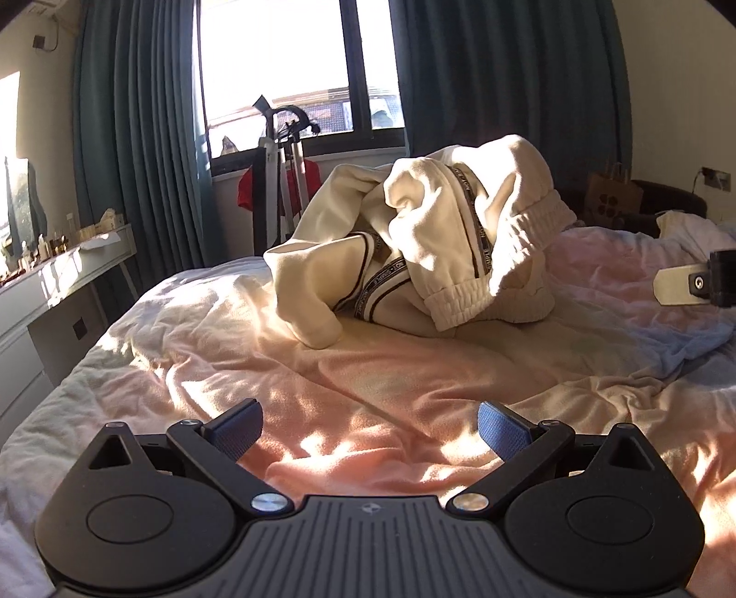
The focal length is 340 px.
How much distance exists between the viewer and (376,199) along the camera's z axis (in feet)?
1.43

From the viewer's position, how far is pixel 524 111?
136.0 cm

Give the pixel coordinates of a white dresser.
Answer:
(51, 295)

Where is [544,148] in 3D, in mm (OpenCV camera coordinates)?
(891, -876, 1451)

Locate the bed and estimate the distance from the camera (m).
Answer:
(193, 350), 0.353 m

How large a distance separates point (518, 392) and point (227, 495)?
267 mm

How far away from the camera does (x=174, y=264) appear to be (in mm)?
1582

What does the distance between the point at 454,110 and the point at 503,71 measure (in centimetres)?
38.1

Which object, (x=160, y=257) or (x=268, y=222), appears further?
(x=160, y=257)

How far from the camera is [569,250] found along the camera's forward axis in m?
0.54

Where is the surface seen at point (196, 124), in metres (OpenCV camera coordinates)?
(-0.865, -0.945, 1.313)

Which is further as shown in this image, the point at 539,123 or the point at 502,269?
the point at 539,123

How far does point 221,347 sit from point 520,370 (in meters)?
0.32

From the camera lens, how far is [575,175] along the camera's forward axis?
1.51m

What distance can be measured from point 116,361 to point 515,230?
47.8 cm

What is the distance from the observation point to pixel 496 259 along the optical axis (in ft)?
0.98

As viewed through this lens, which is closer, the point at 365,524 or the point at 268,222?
the point at 365,524

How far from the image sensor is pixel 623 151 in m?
1.43

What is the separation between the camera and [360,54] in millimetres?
1376
